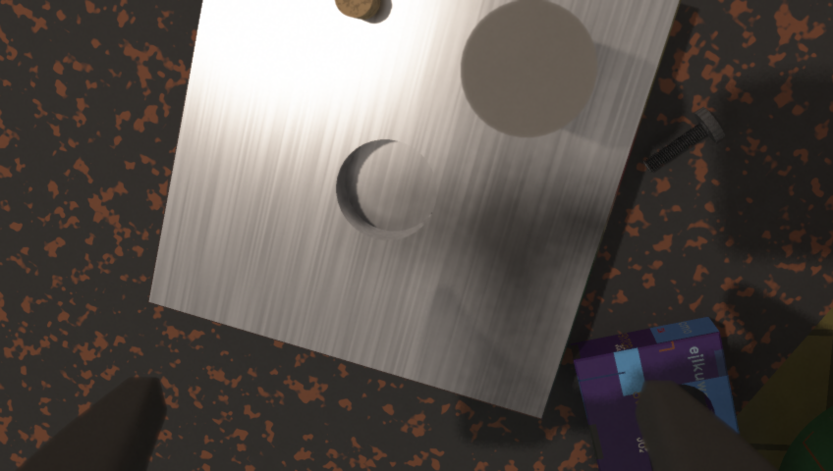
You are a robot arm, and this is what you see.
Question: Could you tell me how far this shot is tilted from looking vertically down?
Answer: About 15 deg

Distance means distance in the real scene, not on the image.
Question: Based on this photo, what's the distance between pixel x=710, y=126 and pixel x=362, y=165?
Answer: About 9.0 centimeters

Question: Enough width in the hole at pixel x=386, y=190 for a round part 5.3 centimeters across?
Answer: No

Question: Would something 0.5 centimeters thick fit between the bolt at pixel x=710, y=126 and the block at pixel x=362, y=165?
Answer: Yes

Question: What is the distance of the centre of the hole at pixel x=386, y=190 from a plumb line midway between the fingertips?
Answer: About 2.2 centimeters

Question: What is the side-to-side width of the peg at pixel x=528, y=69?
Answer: About 2.1 centimeters

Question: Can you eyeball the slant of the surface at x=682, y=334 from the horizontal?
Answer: About 89 deg

